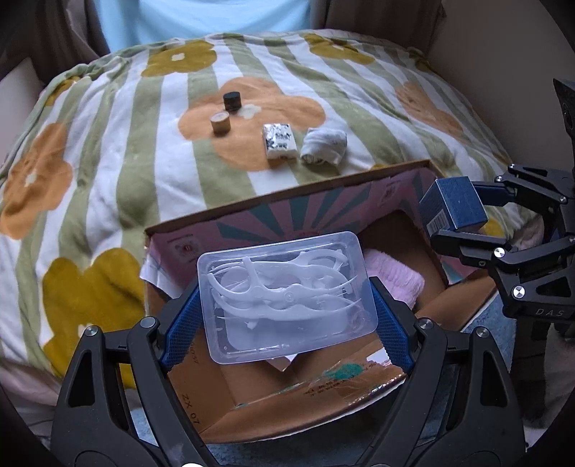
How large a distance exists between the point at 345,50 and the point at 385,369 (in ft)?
2.920

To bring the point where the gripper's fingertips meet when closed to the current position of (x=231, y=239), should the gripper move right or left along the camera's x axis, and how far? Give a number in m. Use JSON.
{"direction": "left", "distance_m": 0.053}

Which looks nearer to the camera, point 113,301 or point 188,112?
point 113,301

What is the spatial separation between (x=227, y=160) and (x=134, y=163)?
167 mm

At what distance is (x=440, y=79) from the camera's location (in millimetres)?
631

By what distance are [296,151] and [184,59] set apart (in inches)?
20.60

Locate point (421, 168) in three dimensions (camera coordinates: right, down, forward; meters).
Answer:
(0.160, -0.061, 0.226)

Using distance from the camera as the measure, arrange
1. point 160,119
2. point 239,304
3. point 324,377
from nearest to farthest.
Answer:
point 239,304 < point 324,377 < point 160,119

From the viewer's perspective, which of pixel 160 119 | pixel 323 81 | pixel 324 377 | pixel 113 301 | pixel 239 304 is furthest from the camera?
pixel 323 81

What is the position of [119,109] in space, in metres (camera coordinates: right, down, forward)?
(-0.388, -0.253, 0.350)

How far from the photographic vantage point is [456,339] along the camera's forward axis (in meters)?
0.057

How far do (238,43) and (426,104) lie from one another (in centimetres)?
66.3

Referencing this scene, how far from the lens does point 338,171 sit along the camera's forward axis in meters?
0.333

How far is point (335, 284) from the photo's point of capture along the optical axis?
0.324ft

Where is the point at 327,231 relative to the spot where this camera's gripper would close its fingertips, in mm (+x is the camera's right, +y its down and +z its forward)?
(45, -21, 122)

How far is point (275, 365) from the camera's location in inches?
6.53

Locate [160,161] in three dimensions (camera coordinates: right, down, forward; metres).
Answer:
(-0.204, -0.092, 0.302)

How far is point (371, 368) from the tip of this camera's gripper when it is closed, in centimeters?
10.1

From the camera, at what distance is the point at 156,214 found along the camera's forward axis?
0.267 meters

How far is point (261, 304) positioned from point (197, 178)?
10.04 inches

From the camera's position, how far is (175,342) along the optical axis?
0.067 m

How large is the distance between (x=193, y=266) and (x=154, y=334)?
6.17 inches

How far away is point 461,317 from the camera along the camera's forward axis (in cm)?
12.8

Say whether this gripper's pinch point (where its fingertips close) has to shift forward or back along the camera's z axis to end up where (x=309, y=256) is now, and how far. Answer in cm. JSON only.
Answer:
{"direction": "back", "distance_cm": 2.8}

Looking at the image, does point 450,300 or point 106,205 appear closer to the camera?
point 450,300

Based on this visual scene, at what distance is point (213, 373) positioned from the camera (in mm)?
159
